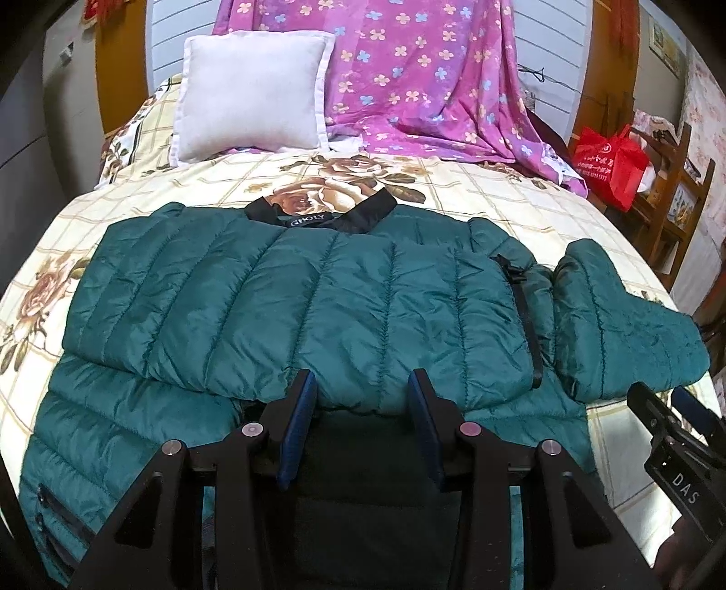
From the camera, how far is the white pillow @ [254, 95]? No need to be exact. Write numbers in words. forty-eight centimetres
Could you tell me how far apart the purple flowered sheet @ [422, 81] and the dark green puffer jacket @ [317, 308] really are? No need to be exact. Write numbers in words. eighty-three centimetres
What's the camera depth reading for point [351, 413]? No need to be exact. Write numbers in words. fourteen centimetres
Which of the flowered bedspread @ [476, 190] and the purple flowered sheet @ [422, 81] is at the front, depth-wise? the flowered bedspread
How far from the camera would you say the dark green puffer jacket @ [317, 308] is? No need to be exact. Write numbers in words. sixteen centimetres
